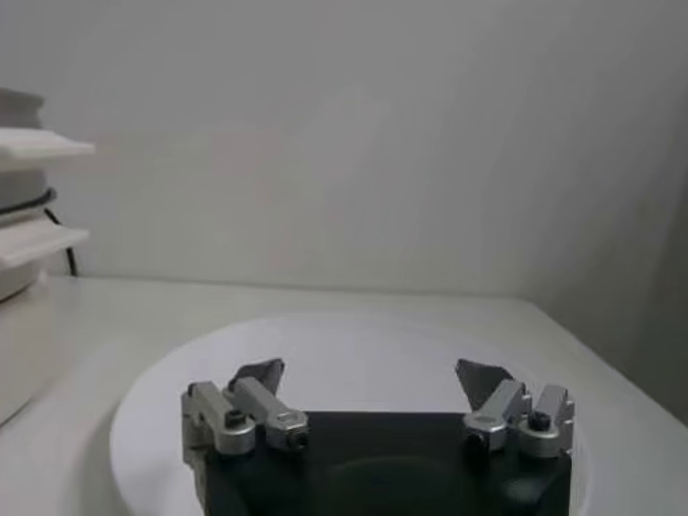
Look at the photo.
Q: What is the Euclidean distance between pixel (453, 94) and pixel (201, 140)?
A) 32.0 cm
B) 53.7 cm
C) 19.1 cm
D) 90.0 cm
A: A)
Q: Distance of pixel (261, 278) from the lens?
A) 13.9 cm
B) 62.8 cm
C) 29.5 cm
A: B)
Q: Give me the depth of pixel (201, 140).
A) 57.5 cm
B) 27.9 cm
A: A)
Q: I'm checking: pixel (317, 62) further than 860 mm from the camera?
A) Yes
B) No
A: B)
